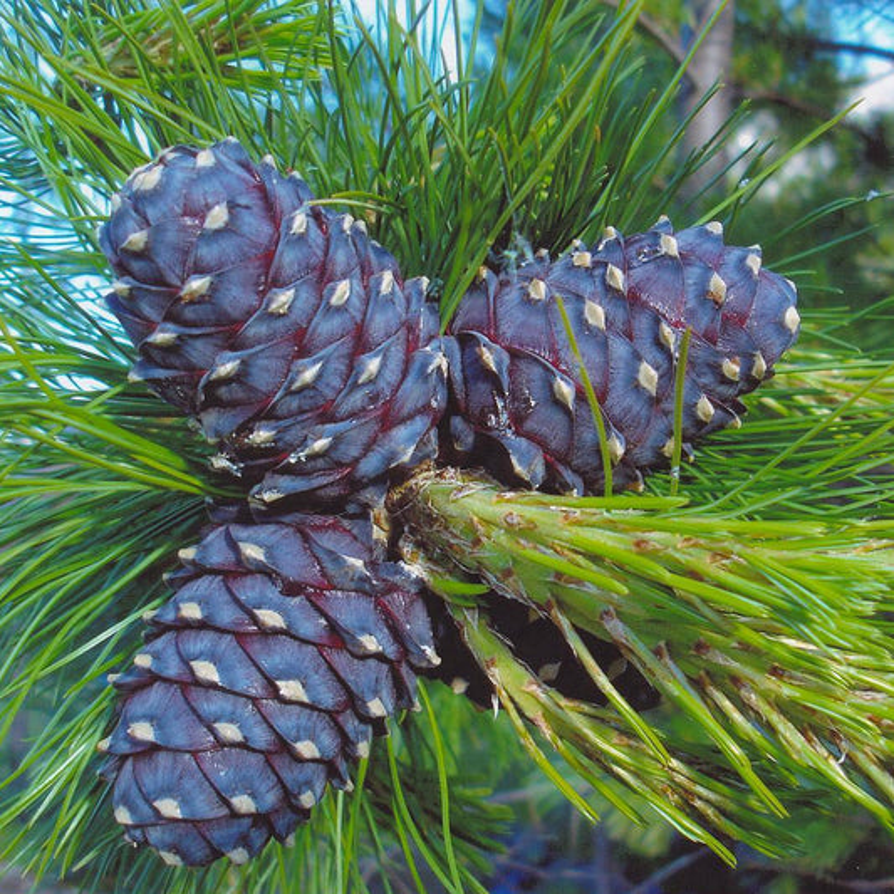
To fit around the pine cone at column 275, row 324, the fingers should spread 4.5 cm.
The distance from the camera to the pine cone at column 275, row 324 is 24.6 cm.
